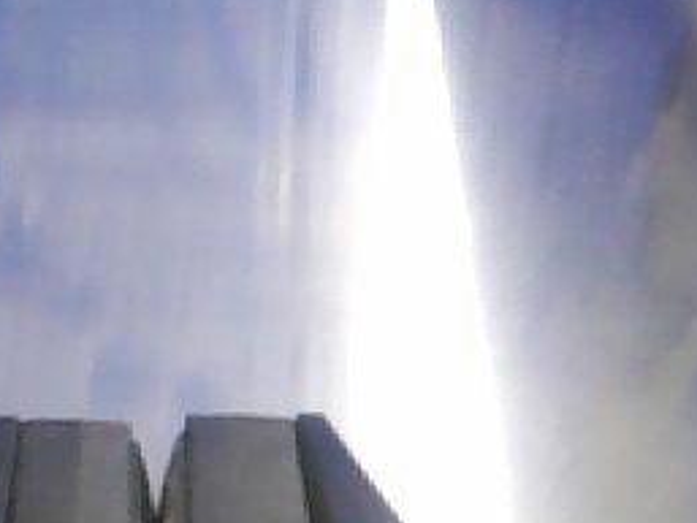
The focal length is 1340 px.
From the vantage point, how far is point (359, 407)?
267mm

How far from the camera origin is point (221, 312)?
287mm

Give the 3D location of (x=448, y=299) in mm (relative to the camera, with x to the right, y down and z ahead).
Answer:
(21, 8, 299)

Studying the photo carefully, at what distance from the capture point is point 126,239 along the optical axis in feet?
1.011

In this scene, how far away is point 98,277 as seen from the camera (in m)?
0.294

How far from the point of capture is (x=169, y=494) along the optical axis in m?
0.099

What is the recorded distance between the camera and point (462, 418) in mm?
267

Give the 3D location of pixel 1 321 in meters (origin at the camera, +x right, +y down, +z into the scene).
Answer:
(-0.073, 0.013, 0.277)

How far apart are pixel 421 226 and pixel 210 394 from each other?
0.268 ft

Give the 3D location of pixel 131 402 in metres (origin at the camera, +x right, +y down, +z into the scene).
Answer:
(-0.042, 0.028, 0.260)

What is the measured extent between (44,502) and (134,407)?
165 millimetres

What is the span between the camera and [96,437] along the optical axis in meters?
0.103

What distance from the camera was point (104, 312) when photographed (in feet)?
0.930

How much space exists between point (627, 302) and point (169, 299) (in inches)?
3.88

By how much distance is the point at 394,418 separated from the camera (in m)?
0.265
